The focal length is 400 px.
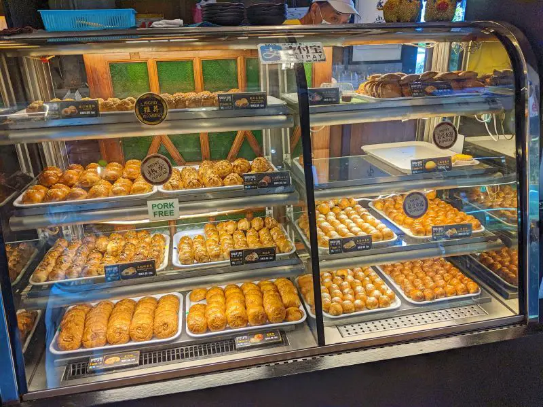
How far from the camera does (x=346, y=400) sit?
8.18 ft

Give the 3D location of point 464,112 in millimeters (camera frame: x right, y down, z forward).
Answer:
(1260, -594, 2617)

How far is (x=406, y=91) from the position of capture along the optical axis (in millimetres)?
2705

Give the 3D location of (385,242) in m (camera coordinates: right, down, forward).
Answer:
(0.82, 0.28, 2.90)

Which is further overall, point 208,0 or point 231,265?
point 208,0

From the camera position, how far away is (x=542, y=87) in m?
2.52

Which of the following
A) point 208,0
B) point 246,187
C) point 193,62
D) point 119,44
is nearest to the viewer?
point 119,44

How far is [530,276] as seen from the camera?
2645 mm

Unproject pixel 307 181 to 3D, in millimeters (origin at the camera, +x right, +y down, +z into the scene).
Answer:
(215, -135, 2414)

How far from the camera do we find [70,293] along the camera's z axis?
2414 mm

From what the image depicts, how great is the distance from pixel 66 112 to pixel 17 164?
58 cm

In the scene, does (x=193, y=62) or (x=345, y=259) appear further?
(x=193, y=62)

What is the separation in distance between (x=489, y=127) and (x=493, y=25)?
71 cm

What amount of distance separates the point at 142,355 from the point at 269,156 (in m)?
1.65

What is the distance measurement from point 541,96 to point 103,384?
312 cm

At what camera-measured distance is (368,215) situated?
3.19 metres

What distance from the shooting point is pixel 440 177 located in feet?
9.06

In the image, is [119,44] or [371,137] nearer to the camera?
[119,44]

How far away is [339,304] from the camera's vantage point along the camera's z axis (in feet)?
8.95

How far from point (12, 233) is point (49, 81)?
953 millimetres

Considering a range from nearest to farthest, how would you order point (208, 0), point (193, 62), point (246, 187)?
point (246, 187) → point (208, 0) → point (193, 62)

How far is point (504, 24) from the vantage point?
100.0 inches

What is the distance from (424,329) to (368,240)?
0.67 m
